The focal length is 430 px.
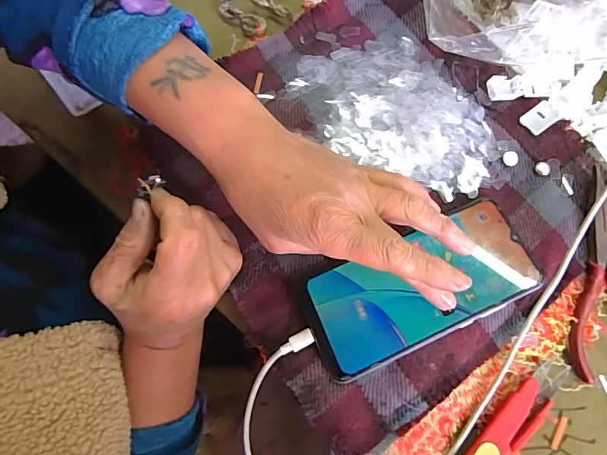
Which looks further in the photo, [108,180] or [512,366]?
[108,180]

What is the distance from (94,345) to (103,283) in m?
0.055

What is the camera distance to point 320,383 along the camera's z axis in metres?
0.291

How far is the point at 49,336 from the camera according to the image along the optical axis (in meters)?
0.284

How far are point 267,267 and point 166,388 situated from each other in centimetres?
10.5

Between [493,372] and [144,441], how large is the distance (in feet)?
0.795

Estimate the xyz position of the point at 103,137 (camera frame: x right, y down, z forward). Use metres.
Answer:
(-0.168, -0.078, 0.379)

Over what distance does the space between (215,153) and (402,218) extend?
11.8cm

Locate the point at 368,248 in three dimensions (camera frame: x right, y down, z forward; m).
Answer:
(0.036, 0.011, 0.233)

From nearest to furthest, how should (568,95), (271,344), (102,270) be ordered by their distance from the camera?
(102,270) < (271,344) < (568,95)

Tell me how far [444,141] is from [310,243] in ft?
0.507

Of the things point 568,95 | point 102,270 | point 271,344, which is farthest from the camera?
point 568,95

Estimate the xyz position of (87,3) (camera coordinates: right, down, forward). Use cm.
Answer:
(-12.6, -13.2, 25.6)

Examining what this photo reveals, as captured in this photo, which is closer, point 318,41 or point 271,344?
point 271,344

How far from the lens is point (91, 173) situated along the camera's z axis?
36.9 cm

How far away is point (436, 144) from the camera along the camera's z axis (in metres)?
0.324

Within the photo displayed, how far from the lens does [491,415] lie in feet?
0.938

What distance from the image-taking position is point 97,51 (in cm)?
26.0

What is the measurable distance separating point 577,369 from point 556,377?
1.6cm

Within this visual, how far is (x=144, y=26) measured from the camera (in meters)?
0.261

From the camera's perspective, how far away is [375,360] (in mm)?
284

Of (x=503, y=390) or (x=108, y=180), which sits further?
(x=108, y=180)

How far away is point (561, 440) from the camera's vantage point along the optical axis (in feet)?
0.927
